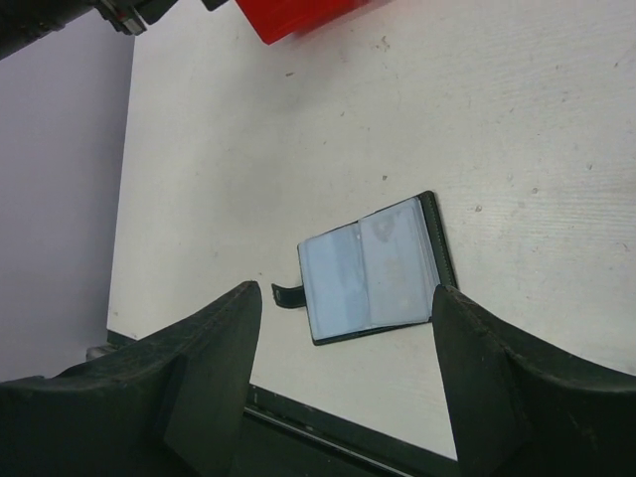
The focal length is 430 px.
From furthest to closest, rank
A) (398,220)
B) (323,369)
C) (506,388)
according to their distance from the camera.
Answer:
(323,369) > (398,220) > (506,388)

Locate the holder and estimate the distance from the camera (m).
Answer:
(374, 273), 0.372 m

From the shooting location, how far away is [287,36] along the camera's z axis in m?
0.492

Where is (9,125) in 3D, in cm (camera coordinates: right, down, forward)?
(-45.8, -16.9, 67.7)

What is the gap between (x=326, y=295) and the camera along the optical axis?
40.7 cm

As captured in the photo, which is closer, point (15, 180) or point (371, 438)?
point (371, 438)

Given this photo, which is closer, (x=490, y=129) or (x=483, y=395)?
(x=483, y=395)

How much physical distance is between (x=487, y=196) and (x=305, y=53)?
0.876 feet

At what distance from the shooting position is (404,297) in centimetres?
35.0

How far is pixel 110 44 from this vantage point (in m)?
0.777

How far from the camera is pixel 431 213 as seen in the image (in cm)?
34.4

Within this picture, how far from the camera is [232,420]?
0.115 m

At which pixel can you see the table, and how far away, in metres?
(582,149), 0.277 metres

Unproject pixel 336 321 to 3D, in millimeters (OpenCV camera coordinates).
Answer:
(18, 76, 398)

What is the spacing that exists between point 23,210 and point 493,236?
0.695m

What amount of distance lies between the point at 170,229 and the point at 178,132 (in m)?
0.139

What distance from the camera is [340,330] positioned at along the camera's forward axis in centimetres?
39.5

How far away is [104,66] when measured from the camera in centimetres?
77.2

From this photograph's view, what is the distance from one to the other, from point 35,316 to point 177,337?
29.25 inches
